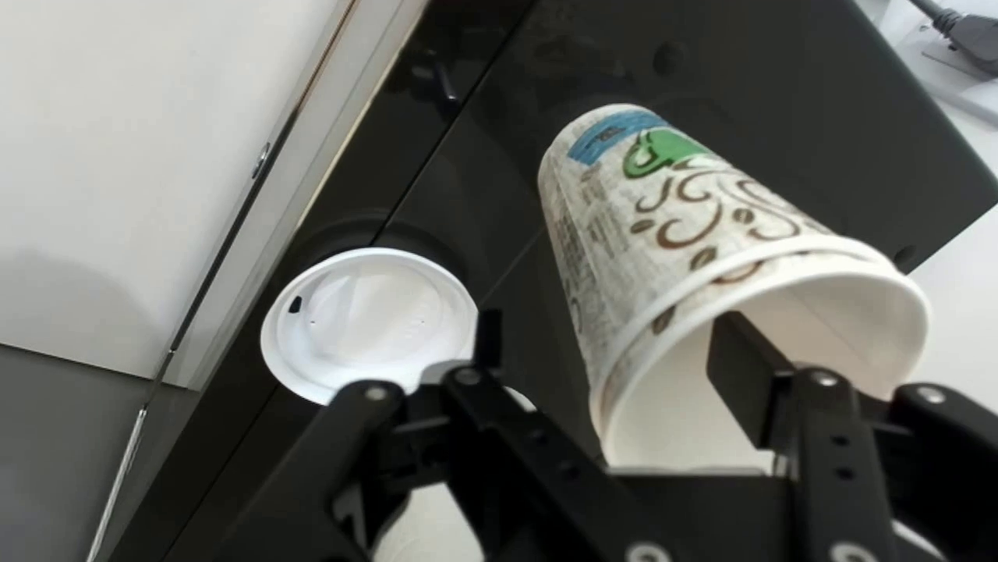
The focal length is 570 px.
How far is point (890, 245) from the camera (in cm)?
30.7
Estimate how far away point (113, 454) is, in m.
0.56
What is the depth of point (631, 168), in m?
0.18
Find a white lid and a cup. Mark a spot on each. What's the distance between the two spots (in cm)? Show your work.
White lid: pixel (374, 320), depth ≈ 26.2 cm
Cup: pixel (670, 210), depth ≈ 15.4 cm
Gap across the image ≈ 11.0 cm
Depth gap = 26.2 - 15.4 = 10.8 cm
Straight-line distance = √(gap across the image² + depth gap²) = √(11.0² + 10.8²) = 15.4 cm
